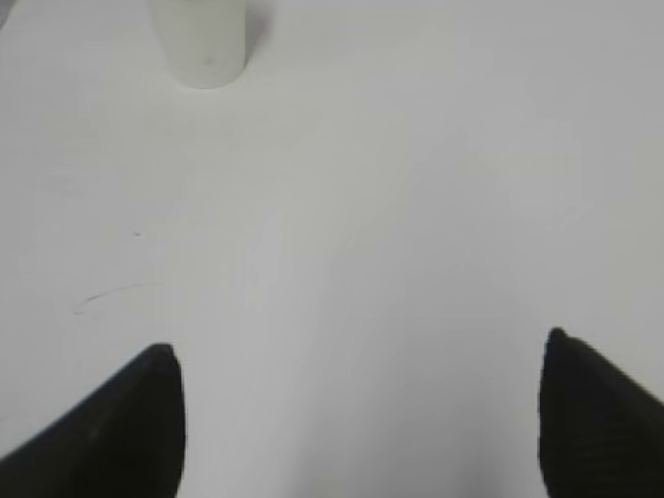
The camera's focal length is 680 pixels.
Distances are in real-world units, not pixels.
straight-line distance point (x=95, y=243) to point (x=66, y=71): 15.0 centimeters.
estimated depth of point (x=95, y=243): 40.4 centimeters.
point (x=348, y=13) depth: 52.9 centimeters.
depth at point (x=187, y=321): 37.7 centimeters.
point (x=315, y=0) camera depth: 53.7 centimeters.
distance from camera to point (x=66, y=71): 48.3 centimeters.
